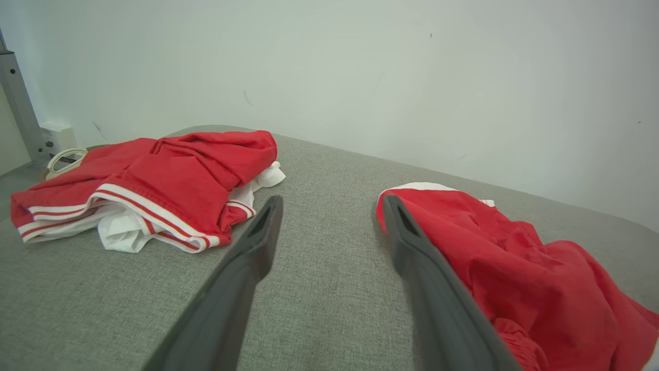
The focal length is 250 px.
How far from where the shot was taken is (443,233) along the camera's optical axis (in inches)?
7.99

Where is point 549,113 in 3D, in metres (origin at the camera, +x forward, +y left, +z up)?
(0.561, -0.511, 0.146)

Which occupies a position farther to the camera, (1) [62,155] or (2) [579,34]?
(1) [62,155]

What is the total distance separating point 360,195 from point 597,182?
0.72 m

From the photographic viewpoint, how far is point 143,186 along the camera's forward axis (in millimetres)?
208

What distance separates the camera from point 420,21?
0.51m

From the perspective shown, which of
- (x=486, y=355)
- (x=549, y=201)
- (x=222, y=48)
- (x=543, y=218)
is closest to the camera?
(x=486, y=355)

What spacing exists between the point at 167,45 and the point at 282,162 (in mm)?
476

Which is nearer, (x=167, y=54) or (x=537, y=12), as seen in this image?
(x=537, y=12)

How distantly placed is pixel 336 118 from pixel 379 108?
0.10 m

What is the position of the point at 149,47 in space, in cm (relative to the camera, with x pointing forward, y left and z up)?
(58.5, 42.4, 30.9)

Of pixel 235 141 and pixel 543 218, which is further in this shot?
pixel 543 218

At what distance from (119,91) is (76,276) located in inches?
25.56

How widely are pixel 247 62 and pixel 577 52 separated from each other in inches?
28.21

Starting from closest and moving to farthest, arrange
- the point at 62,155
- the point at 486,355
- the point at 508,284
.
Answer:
the point at 486,355 → the point at 508,284 → the point at 62,155

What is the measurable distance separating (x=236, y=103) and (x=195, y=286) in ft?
1.72

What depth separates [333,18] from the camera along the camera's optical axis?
52.5 centimetres

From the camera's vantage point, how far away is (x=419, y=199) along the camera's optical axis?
289 millimetres

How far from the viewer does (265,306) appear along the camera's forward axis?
18.4 cm

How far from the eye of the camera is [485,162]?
622mm

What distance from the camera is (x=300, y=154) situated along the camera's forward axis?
1.325 feet

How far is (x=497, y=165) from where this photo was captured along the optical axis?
624 mm

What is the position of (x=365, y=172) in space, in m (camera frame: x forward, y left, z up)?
(0.383, -0.058, 0.006)
